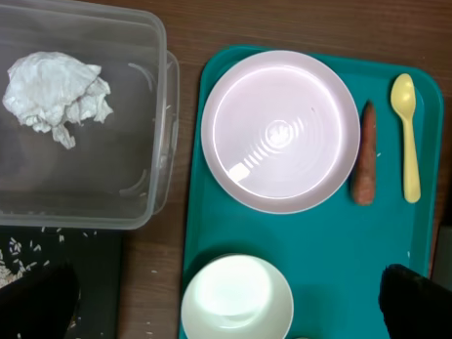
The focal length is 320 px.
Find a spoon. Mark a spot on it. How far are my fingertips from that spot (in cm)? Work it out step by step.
Where the fingertips would meet: at (227, 276), depth ≈ 9.5 cm
Spoon: at (401, 95), depth ≈ 38.7 cm
Ahead = object depth - fingertip depth = 38.7 - 9.5 = 29.2 cm
Right of the fingertips ≈ 21.1 cm
Down from the fingertips ≈ -11.8 cm
Straight-line distance = √(ahead² + right² + down²) = √(29.2² + 21.1² + (-11.8)²) = 37.9 cm
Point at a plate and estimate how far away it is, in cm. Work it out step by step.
Position in the image: (280, 120)
Edges: (280, 51), (280, 213)
Size in the image = 213 - 51 = 162 px
Actual size ≈ 18.9 cm
Distance = focal length × actual size / size in the image = 320 × 18.9 / 162 = 37.3 cm
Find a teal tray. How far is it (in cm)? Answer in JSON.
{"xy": [332, 244], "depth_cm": 39.2}
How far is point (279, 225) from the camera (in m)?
0.384
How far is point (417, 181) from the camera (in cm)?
39.6
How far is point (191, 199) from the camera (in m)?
0.366
